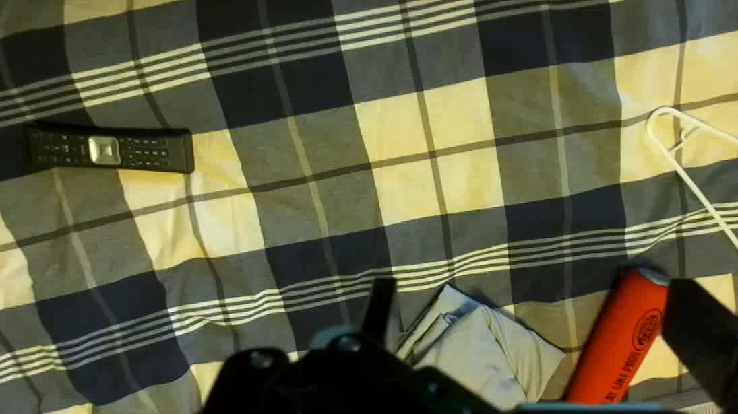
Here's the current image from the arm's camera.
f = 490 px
Tell me the move, in the camera's own directions (left/right, up/down, forward/back), that brings the bed cover seen at (x=426, y=153) to where the black remote seen at (x=67, y=145) is.
A: 0.433 meters to the right, 0.007 meters up, 0.015 meters back
B: 0.433 meters to the left, 0.007 meters up, 0.015 meters back
B
Estimate the width of the black remote: is it above 0.09 meters?
A: Yes
B: No
B
